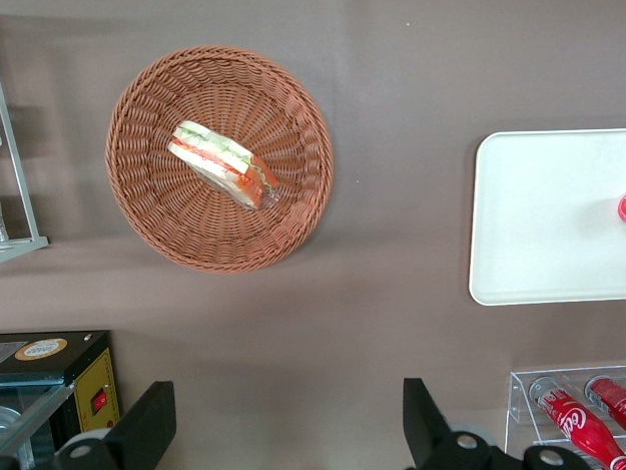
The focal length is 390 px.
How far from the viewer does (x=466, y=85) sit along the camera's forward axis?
0.547m

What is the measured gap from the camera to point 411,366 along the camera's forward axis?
2.088 feet

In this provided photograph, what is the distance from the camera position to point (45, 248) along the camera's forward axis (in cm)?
58.5

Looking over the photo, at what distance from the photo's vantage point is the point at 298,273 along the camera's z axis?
59.9 cm

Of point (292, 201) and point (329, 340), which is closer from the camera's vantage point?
point (292, 201)

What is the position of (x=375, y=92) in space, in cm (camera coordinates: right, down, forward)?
(8.7, -19.9, 54.7)

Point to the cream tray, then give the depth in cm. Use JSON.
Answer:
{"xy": [552, 216], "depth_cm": 58.5}

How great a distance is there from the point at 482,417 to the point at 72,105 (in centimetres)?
80.9

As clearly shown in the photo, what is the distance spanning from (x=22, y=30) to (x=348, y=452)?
2.638 feet

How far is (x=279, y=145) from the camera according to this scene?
0.548 meters

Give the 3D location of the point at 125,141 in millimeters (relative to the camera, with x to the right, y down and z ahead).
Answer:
(-248, -123, 515)

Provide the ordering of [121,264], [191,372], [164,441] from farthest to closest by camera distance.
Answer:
1. [191,372]
2. [121,264]
3. [164,441]

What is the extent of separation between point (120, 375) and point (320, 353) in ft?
1.081

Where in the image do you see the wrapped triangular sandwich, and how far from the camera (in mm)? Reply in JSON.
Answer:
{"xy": [224, 163], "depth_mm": 454}

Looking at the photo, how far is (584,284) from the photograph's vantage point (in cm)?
60.9

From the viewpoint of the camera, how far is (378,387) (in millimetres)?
643

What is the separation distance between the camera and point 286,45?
53.3cm

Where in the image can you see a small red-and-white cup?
(625, 208)

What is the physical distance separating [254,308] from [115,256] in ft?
0.740

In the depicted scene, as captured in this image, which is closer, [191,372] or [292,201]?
[292,201]

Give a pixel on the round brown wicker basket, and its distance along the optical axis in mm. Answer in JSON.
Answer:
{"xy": [172, 229], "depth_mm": 557}
